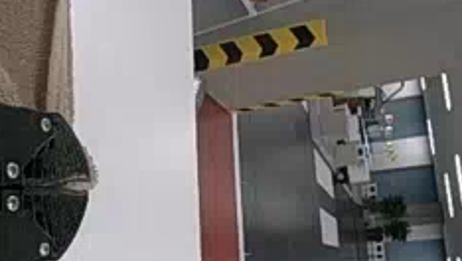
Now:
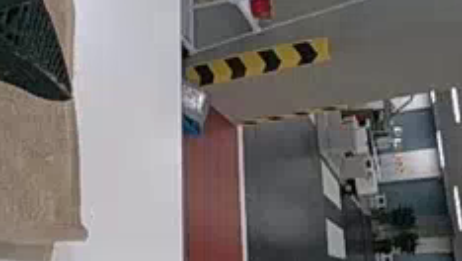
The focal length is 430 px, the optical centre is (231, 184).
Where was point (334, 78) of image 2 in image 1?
[331, 62]
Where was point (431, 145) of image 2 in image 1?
[422, 133]
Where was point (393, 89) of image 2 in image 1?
[390, 75]
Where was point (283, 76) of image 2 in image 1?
[279, 60]
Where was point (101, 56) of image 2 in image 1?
[110, 10]
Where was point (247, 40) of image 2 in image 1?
[243, 24]
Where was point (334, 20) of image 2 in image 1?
[332, 2]
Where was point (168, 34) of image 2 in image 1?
out of view
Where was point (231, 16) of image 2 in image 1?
out of view
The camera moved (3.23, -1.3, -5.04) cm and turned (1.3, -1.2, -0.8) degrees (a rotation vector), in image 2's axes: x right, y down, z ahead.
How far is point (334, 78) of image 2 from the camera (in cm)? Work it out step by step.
Match in image 1: (331, 62)
Lens distortion: small
Corrected for the turn = (331, 62) rotated by (-1.3, 1.2, 0.8) degrees = (342, 73)
Parallax in x = 342 - 334 = 8 px, too small to triangulate
Estimated depth ≈ 240.4 cm
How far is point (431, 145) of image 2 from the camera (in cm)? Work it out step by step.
Match in image 1: (422, 133)
Lens distortion: small
Corrected for the turn = (422, 133) rotated by (-1.3, 1.2, 0.8) degrees = (433, 145)
Parallax in x = 433 - 431 = 2 px, too small to triangulate
Estimated depth ≈ 1159.5 cm
